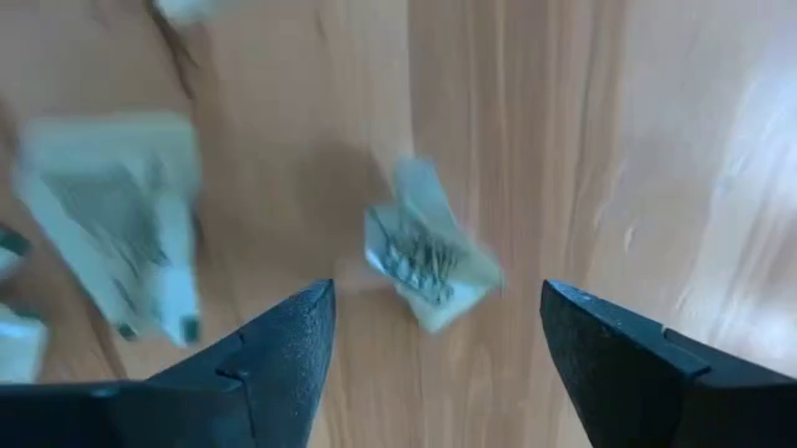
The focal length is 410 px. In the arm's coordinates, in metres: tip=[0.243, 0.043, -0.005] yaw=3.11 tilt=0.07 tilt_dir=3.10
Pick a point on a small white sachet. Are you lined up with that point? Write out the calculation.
Small white sachet: at (441, 269)
Where the gripper would land: (443, 294)
Gap right in the picture ≈ -0.001 m
Gap up in the picture ≈ 0.009 m
Picture right, in the arm's axes = (cos(yaw), sin(yaw)) = (cos(3.11), sin(3.11)) = (-1.000, 0.032)
Picture up, in the arm's axes = (-sin(yaw), cos(yaw)) = (-0.032, -1.000)
Move = gap right × picture right + gap up × picture up = -0.001 × (-1.000, 0.032) + 0.009 × (-0.032, -1.000) = (0.001, -0.009) m
Target = tip + move = (0.243, 0.043) + (0.001, -0.009) = (0.244, 0.034) m
Length of the move = √(0.001² + (-0.009)²) = 0.009 m
Lined up (within 0.02 m)? 0.009 < 0.02, so yes
